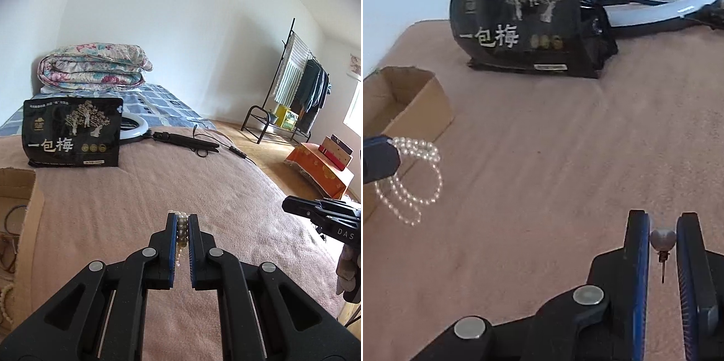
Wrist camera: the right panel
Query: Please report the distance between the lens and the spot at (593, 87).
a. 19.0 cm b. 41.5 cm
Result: b
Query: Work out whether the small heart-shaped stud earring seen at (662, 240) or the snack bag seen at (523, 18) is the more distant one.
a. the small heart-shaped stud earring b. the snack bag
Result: b
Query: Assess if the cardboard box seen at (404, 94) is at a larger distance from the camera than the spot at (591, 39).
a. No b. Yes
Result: b
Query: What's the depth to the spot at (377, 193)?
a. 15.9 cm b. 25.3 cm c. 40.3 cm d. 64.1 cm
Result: c
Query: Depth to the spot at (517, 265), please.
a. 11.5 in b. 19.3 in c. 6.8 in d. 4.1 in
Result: a
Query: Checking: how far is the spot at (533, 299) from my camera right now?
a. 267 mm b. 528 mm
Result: a
